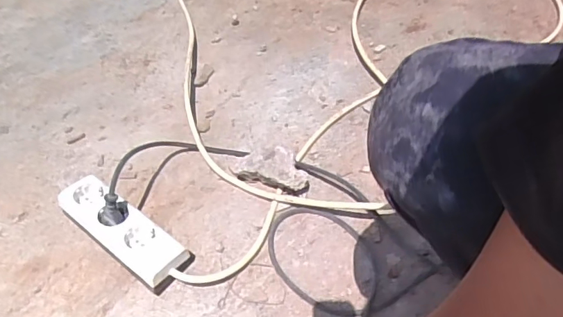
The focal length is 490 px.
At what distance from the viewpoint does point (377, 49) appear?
0.840 m

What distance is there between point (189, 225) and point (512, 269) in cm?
50.2

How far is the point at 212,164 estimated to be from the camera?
70.4cm

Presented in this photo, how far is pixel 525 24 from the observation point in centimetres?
87.1

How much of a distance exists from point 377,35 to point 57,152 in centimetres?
56.8

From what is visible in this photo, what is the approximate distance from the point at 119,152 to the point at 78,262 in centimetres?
18.5

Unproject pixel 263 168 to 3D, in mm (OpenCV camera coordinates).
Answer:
(-24, 14, 647)

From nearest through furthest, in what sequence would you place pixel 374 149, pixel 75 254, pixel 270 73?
pixel 374 149 → pixel 75 254 → pixel 270 73

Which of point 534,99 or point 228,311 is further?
point 228,311

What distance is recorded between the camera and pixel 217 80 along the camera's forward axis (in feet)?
2.709

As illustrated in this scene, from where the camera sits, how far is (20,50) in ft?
3.006

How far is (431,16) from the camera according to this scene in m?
0.884

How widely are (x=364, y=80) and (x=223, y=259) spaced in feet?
1.234

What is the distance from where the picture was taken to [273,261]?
60.0 cm

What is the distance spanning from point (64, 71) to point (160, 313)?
51.4 cm

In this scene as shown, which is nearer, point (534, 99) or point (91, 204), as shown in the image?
point (534, 99)

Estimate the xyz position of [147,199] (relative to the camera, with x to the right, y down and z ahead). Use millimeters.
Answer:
(-187, 57, 675)

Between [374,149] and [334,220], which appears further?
[334,220]

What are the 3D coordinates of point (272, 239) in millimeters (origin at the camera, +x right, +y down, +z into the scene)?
(-12, 104, 622)

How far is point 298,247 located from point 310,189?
95mm

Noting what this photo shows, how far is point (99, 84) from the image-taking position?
2.748 feet

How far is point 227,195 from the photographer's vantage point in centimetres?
67.1

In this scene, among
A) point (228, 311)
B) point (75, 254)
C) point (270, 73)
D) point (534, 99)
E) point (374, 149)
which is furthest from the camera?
point (270, 73)
